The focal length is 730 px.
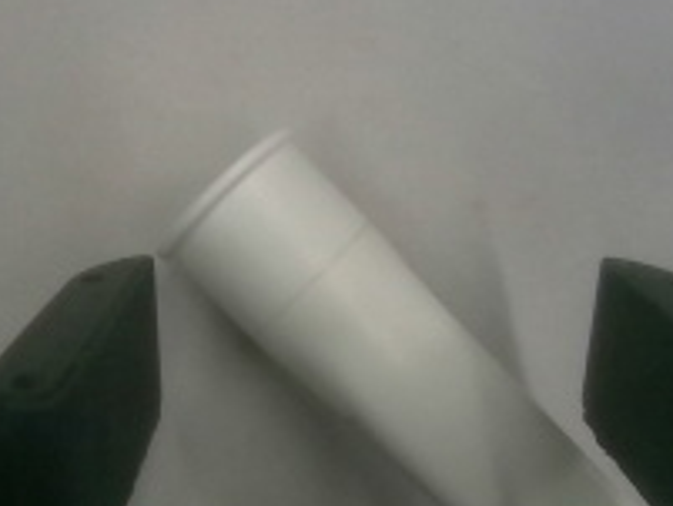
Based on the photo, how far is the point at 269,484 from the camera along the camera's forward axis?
115 millimetres

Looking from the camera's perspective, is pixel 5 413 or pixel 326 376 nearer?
pixel 5 413

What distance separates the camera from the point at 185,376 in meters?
0.12

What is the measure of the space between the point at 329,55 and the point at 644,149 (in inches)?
2.32

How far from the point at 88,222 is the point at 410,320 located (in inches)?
2.14

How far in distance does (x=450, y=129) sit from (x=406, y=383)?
0.05 metres

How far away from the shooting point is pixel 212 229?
0.10 m

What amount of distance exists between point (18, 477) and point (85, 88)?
0.07 meters

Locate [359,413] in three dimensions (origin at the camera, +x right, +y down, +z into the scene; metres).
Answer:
(0.003, 0.022, 0.099)

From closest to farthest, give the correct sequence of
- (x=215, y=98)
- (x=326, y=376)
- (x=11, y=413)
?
(x=11, y=413) < (x=326, y=376) < (x=215, y=98)

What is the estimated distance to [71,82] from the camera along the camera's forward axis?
11.8cm

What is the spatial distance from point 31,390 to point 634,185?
0.356ft

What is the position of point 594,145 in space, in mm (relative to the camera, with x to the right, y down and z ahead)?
(46, -19, 131)

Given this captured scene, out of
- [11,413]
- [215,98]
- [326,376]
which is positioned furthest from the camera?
[215,98]

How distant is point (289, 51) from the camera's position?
12.5 centimetres

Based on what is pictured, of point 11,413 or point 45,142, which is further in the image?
point 45,142

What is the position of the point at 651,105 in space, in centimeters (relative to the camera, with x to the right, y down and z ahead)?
(5.7, -2.7, 13.4)

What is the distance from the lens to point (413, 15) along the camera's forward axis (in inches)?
5.08

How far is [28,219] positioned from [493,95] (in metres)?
0.08

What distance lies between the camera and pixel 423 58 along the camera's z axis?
128mm

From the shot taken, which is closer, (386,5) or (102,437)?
(102,437)

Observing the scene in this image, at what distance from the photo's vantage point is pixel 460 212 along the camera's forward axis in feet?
0.41

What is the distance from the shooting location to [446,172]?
0.13m
